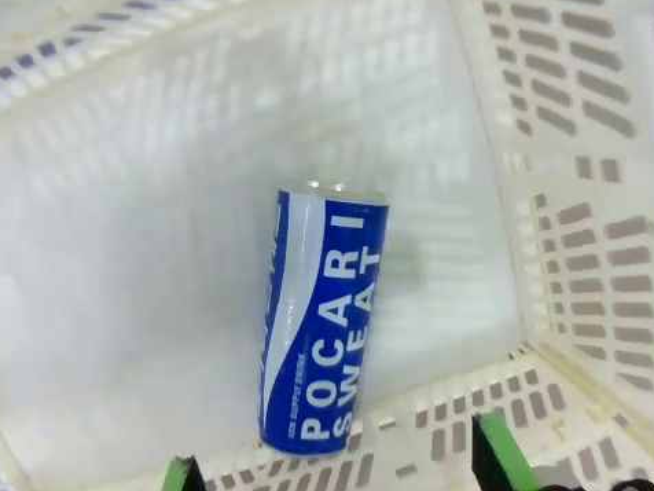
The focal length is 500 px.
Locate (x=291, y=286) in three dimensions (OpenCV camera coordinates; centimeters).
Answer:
(-1.6, 1.9, 22.4)

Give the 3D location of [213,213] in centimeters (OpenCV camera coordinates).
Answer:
(-5.8, -1.7, 25.1)

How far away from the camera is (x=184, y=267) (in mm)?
253

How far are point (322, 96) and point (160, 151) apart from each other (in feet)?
0.284

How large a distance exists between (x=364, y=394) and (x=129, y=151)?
0.613 ft

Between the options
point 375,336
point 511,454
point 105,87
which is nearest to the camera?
point 511,454

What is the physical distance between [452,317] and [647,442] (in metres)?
0.132

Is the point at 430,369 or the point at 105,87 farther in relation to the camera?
the point at 430,369

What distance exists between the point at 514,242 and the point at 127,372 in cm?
23.2

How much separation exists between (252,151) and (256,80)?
37 millimetres

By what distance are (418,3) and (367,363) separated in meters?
0.202

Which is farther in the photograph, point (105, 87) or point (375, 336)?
point (375, 336)

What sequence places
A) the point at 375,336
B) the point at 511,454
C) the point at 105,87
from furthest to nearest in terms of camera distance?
the point at 375,336
the point at 105,87
the point at 511,454

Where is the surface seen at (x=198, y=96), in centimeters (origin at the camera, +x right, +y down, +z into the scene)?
(-6.4, -7.5, 23.7)

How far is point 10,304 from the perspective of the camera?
0.239 metres

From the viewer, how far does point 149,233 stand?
246mm

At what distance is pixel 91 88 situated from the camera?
0.743 feet

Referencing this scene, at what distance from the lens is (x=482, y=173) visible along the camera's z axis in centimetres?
26.9

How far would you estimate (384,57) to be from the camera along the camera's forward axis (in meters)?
0.248

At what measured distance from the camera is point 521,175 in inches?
9.78

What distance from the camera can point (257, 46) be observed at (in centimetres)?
23.7

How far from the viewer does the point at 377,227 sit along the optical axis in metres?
0.224

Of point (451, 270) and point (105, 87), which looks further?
point (451, 270)
